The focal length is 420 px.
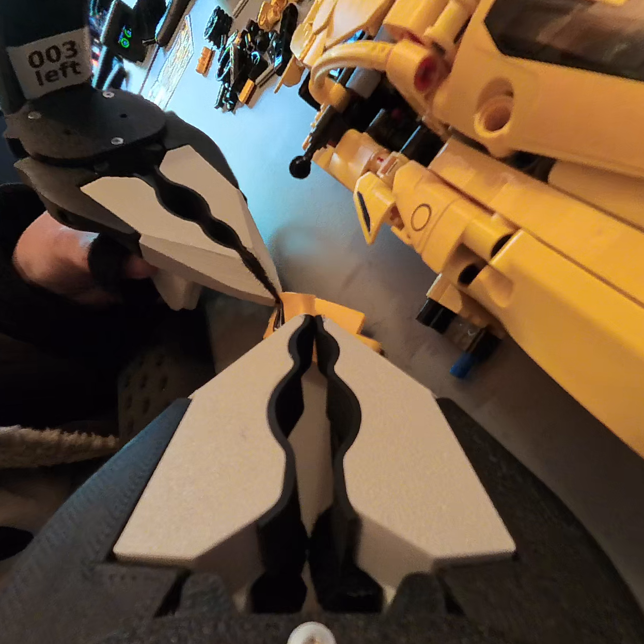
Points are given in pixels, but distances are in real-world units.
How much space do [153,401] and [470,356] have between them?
0.666 ft

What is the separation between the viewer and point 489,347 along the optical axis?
0.122 meters

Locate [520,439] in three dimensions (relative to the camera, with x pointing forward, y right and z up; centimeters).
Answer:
(11.0, 5.4, -3.2)

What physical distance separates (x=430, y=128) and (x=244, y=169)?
0.224 meters

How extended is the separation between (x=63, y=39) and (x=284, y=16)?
0.517 feet

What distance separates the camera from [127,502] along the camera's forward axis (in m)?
0.069

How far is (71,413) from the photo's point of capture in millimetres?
310

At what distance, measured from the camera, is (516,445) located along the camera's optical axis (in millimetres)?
110

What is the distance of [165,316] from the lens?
0.285m

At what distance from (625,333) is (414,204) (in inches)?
2.13

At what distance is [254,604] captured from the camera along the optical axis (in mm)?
150

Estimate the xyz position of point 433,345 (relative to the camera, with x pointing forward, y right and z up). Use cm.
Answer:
(14.0, 3.8, -0.9)

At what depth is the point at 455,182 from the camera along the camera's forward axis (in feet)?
0.305

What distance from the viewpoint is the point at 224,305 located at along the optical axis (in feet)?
0.872

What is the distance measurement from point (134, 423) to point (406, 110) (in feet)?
0.775

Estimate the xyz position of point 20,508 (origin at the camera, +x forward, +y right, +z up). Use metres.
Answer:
(0.274, -0.208, -0.130)

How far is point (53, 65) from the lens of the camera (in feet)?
0.699

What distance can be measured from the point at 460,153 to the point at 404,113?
0.166ft
